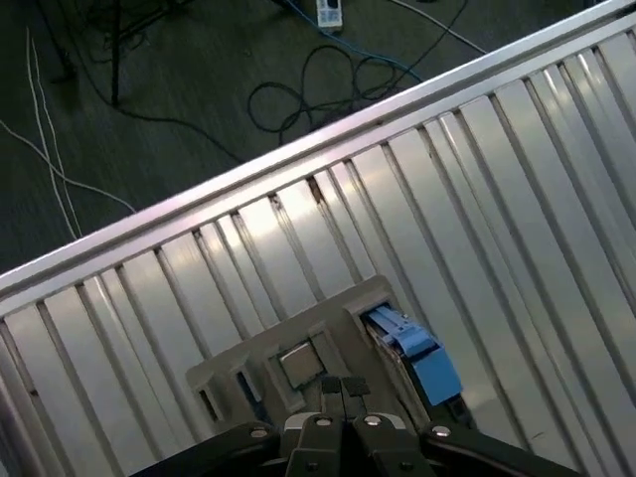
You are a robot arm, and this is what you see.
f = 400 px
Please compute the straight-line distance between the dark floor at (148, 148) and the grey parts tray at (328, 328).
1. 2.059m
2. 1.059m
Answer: 2
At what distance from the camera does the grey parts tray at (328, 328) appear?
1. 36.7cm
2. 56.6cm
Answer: 1
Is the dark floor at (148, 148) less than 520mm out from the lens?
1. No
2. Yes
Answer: 1
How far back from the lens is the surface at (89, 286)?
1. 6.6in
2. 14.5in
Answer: 2
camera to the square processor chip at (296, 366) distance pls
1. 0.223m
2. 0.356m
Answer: 2
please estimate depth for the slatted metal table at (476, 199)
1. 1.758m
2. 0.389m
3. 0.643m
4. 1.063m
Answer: 2
